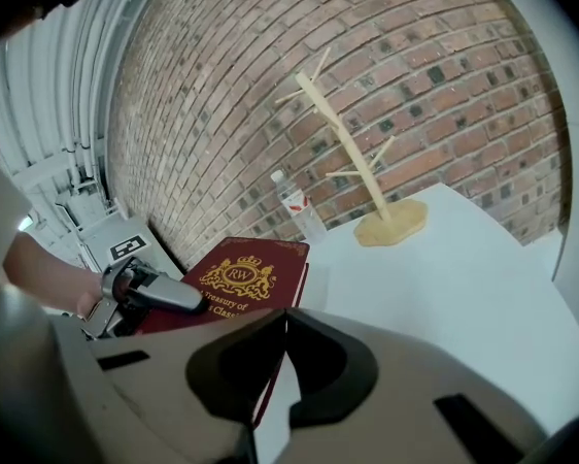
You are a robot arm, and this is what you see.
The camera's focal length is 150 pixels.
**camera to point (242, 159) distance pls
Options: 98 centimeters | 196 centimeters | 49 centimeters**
49 centimeters

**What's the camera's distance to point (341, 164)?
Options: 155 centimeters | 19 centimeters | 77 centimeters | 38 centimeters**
38 centimeters

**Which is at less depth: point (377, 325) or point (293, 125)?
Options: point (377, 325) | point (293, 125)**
point (377, 325)

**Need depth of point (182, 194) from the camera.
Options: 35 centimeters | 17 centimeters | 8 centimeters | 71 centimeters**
71 centimeters

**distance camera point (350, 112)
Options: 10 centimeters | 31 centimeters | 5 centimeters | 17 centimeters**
31 centimeters

